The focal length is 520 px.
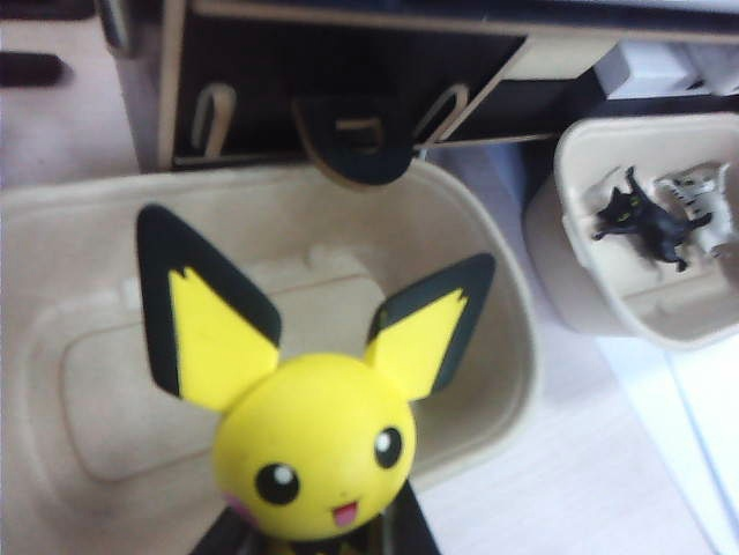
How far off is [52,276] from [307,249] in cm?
8.9

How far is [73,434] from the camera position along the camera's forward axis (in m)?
0.168

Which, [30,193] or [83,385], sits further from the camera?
[83,385]

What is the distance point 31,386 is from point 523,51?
0.189 metres

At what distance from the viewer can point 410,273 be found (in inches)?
8.91

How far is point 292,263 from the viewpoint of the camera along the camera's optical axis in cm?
21.5

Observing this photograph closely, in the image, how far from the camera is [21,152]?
19.3 cm

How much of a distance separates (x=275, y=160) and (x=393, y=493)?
12.4 cm

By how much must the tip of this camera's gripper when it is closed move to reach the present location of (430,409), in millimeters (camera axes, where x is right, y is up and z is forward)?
(29, -14, 114)

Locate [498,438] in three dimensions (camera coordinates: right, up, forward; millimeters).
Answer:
(39, -52, 173)

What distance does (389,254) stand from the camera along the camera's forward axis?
0.746 ft

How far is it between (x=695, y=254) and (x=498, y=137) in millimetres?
171

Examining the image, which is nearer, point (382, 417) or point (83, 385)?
point (382, 417)

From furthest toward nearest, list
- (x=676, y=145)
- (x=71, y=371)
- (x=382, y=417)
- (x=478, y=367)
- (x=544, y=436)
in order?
(x=676, y=145), (x=544, y=436), (x=478, y=367), (x=71, y=371), (x=382, y=417)

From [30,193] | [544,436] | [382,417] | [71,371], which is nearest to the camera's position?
[382,417]

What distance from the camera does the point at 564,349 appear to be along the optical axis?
25.9 centimetres

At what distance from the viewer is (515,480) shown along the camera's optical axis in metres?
0.225

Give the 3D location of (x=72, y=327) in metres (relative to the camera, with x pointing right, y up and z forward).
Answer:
(-0.103, -0.016, 0.177)

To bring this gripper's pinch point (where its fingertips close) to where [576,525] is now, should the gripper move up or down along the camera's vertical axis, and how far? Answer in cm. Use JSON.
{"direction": "down", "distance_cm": 6.9}

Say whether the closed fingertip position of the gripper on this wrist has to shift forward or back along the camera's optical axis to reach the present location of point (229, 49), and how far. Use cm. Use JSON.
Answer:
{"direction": "forward", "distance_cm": 3.3}

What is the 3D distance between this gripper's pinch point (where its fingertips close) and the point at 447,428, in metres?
0.102

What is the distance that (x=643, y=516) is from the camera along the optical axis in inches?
9.61

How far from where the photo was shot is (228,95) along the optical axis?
0.141 m

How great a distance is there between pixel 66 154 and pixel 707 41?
0.806 feet

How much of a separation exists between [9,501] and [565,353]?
9.00 inches

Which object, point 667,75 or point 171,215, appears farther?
point 667,75

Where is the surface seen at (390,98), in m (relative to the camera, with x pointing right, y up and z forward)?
(0.004, 0.057, 0.167)
